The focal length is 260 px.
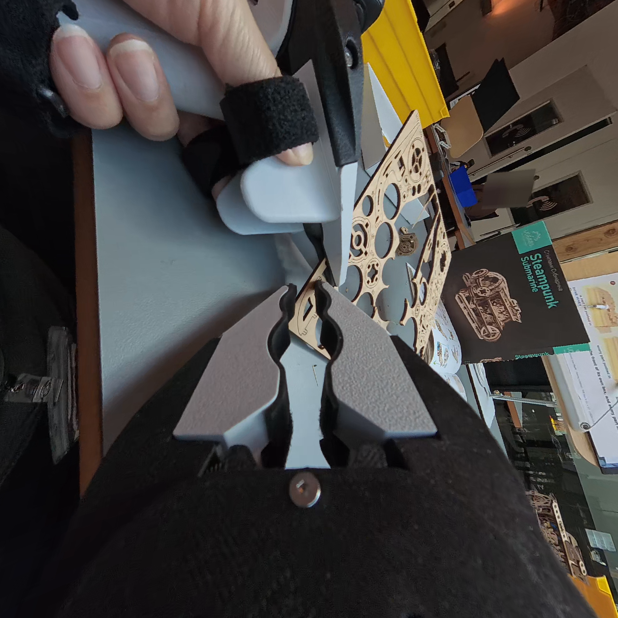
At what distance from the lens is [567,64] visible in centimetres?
352.2

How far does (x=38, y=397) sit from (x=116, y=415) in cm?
8.5

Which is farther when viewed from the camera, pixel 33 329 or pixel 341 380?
pixel 33 329

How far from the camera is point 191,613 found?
3.7 cm

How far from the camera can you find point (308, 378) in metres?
0.16

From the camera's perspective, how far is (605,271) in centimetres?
44.3

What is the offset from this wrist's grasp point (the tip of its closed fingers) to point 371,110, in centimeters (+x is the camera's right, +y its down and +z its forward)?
(8.7, -25.9, 20.2)

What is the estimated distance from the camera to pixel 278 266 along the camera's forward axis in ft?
0.54

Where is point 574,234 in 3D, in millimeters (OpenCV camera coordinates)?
(2175, -610, 2123)

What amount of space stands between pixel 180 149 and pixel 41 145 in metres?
0.15

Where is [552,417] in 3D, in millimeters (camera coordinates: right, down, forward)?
(3498, 1559, 3720)

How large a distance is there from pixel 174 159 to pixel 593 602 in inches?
27.50

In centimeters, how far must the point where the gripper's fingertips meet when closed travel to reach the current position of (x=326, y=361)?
5.7

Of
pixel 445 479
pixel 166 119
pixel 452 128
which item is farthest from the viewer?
pixel 452 128

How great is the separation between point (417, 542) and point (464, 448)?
2.6 centimetres

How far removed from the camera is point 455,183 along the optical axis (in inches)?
76.56

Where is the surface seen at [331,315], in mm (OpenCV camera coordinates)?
(9, 3, 107)

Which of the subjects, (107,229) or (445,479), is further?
(107,229)

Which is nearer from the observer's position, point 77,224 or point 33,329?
point 77,224

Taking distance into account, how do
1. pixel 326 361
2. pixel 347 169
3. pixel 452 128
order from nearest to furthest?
pixel 347 169 → pixel 326 361 → pixel 452 128

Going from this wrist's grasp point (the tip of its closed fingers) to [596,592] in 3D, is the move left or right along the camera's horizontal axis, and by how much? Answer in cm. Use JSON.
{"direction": "right", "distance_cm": 40.7}

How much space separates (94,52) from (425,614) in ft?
0.49

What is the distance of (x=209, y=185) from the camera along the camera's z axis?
12.4 centimetres

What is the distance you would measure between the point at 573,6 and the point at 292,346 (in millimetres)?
7843

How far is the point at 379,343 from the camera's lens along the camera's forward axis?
0.09 metres

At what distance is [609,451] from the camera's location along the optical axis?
15.98 inches

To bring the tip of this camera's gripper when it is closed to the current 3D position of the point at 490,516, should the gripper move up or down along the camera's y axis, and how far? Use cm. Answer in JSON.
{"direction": "down", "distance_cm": 5.3}
